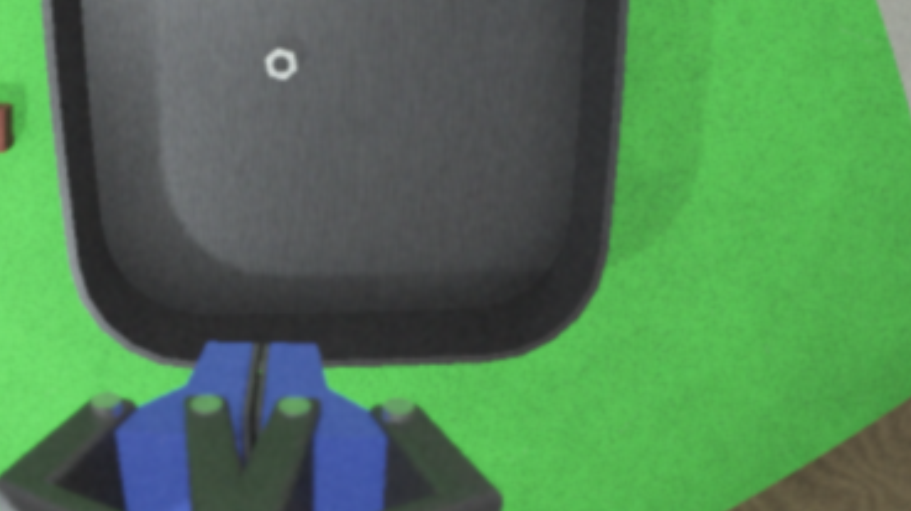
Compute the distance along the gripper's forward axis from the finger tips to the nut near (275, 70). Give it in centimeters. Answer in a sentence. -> Only counting the approach direction, the nut near (275, 70) is forward of the fingertip plane by 26.4cm.
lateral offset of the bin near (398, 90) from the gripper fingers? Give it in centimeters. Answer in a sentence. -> For the fingers to line up with the bin near (398, 90), the hand should shift 4.6cm right.
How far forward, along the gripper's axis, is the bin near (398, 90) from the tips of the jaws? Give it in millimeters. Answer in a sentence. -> The forward distance from the fingertips along the gripper's axis to the bin near (398, 90) is 271mm.
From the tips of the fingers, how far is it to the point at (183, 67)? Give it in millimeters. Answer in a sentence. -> Distance from the claw tips to the point at (183, 67) is estimated at 275mm.
